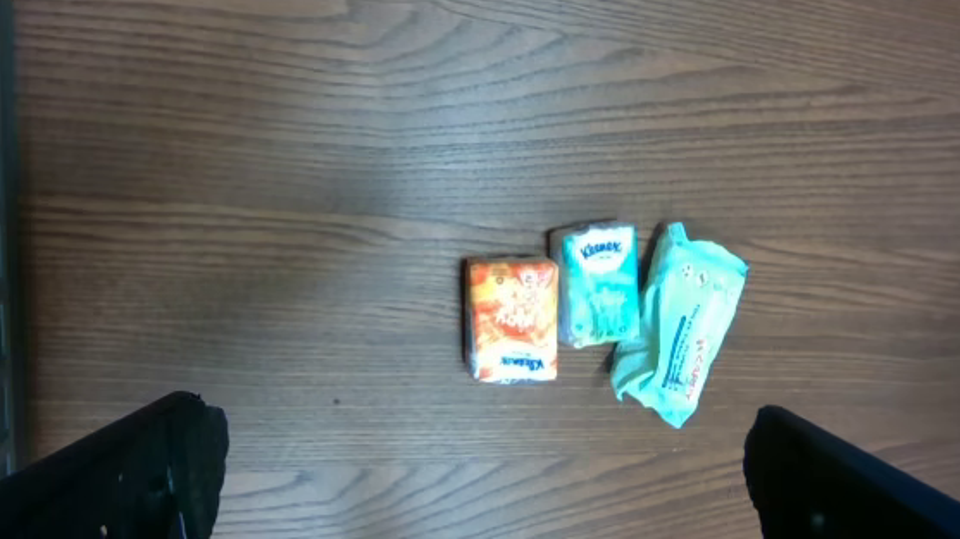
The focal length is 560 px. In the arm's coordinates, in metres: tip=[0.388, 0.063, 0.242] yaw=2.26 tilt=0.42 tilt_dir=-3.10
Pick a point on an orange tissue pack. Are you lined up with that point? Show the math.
Orange tissue pack: pixel (511, 286)
Spot straight below the gripper: (373, 235)
Error right in the picture ≈ 0.077 m
Error up in the picture ≈ -0.029 m
Picture right, in the arm's axes = (cos(yaw), sin(yaw)) = (cos(2.26), sin(2.26)) = (-0.636, 0.772)
Picture up, in the arm's axes = (-sin(yaw), cos(yaw)) = (-0.772, -0.636)
Move = error right × picture right + error up × picture up = 0.077 × (-0.636, 0.772) + (-0.029) × (-0.772, -0.636) = (-0.027, 0.078) m
Target = tip + move = (0.388, 0.063) + (-0.027, 0.078) = (0.361, 0.141) m
Distance to move = √((-0.027)² + 0.078²) = 0.083 m
Lined up (within 0.02 m)? 0.083 ≥ 0.02, so no
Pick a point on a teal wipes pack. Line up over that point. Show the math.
Teal wipes pack: pixel (698, 274)
Spot straight below the gripper: (373, 235)
Error right in the picture ≈ 0.209 m
Error up in the picture ≈ -0.030 m
Picture right, in the arm's axes = (cos(yaw), sin(yaw)) = (cos(2.26), sin(2.26)) = (-0.636, 0.772)
Picture up, in the arm's axes = (-sin(yaw), cos(yaw)) = (-0.772, -0.636)
Move = error right × picture right + error up × picture up = 0.209 × (-0.636, 0.772) + (-0.030) × (-0.772, -0.636) = (-0.110, 0.180) m
Target = tip + move = (0.388, 0.063) + (-0.110, 0.180) = (0.278, 0.243) m
Distance to move = √((-0.110)² + 0.180²) = 0.211 m
Lined up before the move (within 0.02 m)? 0.211 ≥ 0.02, so no
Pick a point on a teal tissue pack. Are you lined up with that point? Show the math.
Teal tissue pack: pixel (592, 247)
Spot straight below the gripper: (373, 235)
Error right in the picture ≈ 0.129 m
Error up in the picture ≈ -0.007 m
Picture right, in the arm's axes = (cos(yaw), sin(yaw)) = (cos(2.26), sin(2.26)) = (-0.636, 0.772)
Picture up, in the arm's axes = (-sin(yaw), cos(yaw)) = (-0.772, -0.636)
Move = error right × picture right + error up × picture up = 0.129 × (-0.636, 0.772) + (-0.007) × (-0.772, -0.636) = (-0.077, 0.104) m
Target = tip + move = (0.388, 0.063) + (-0.077, 0.104) = (0.311, 0.167) m
Distance to move = √((-0.077)² + 0.104²) = 0.129 m
Lined up (within 0.02 m)? 0.129 ≥ 0.02, so no
